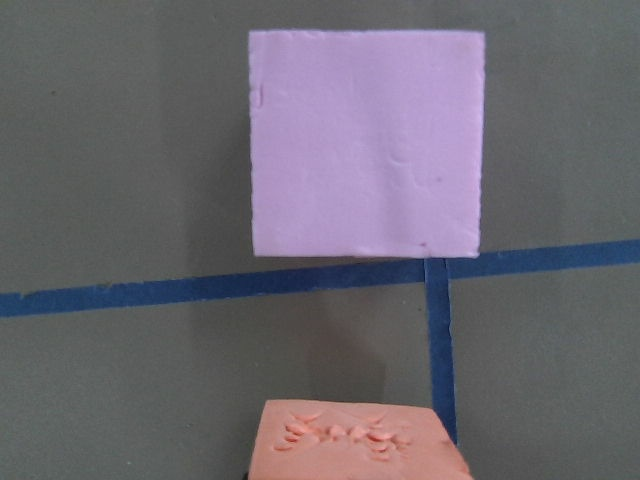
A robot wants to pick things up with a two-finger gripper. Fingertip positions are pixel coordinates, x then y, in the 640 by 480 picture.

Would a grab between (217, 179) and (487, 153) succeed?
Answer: Yes

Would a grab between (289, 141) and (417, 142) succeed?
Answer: No

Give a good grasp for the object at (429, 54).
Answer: [[328, 26], [359, 277]]

